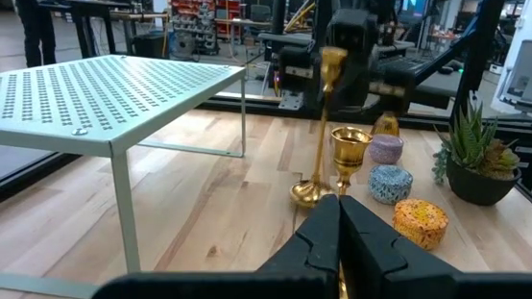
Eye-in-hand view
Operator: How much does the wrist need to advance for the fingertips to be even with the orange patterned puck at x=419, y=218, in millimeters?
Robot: About 219 mm
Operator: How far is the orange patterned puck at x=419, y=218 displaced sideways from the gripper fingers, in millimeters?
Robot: Right 117 mm
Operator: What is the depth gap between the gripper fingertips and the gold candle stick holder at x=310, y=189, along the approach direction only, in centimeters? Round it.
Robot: About 30 cm
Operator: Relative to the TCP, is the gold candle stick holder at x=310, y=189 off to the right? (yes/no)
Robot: No
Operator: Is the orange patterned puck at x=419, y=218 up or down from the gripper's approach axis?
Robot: Down
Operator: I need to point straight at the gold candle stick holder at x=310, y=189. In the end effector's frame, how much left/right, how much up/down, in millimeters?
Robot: Left 10 mm, down 142 mm
